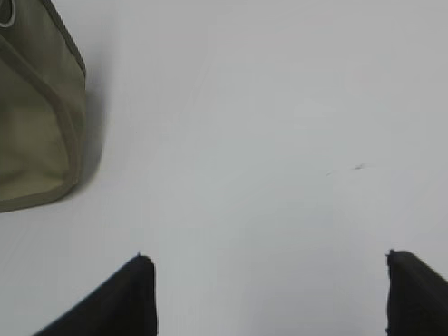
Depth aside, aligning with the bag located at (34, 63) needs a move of 180 millimeters left and 24 millimeters up.
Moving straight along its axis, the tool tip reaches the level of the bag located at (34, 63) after 266 millimeters.
